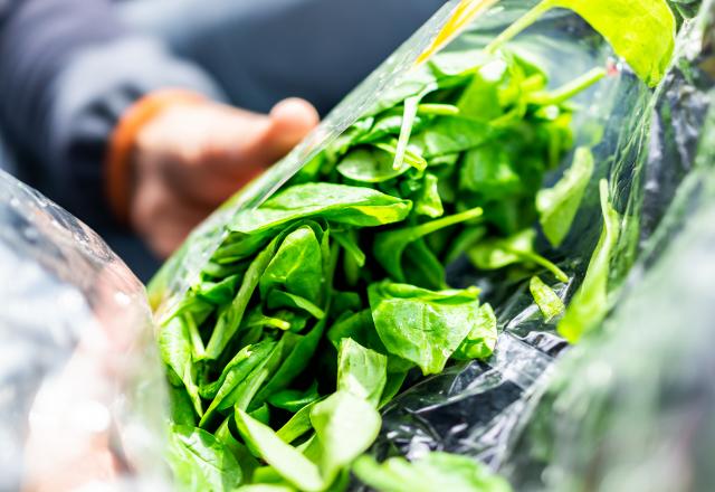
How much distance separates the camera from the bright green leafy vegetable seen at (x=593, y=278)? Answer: 50 centimeters
